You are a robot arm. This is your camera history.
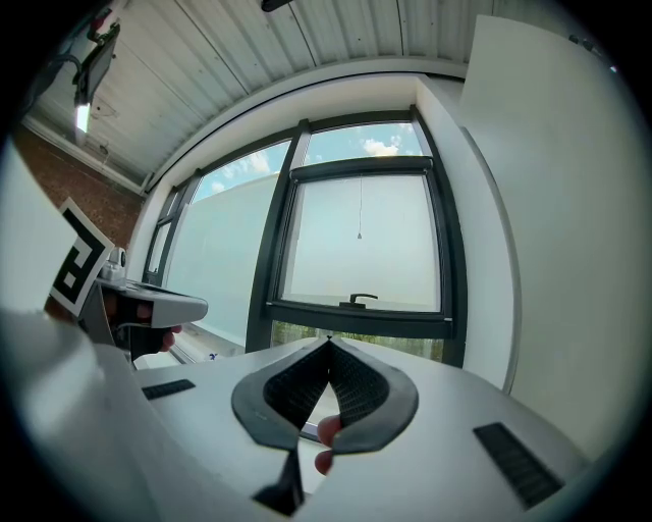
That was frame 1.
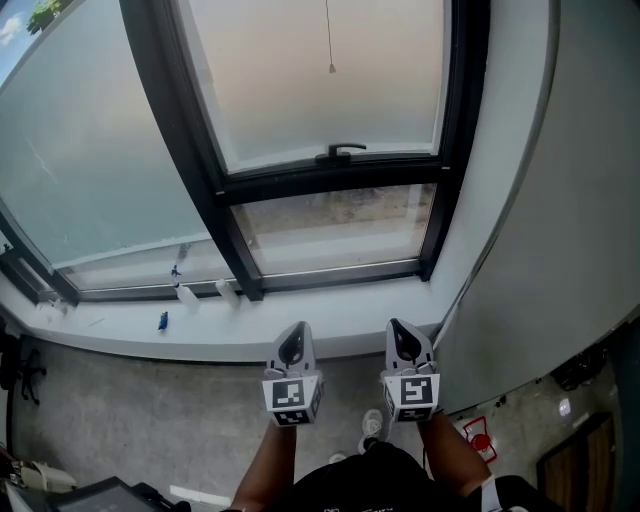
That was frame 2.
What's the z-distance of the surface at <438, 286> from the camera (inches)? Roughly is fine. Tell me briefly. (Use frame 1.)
Maybe 23 inches.
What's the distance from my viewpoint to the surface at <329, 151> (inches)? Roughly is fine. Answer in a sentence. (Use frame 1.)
The surface at <329, 151> sits about 41 inches away.
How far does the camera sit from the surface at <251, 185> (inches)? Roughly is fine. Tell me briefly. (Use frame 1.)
Roughly 44 inches from the viewpoint.
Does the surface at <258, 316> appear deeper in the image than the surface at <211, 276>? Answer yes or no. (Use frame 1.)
No.
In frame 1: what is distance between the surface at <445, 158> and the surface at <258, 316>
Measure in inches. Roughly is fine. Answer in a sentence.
It's about 49 inches.
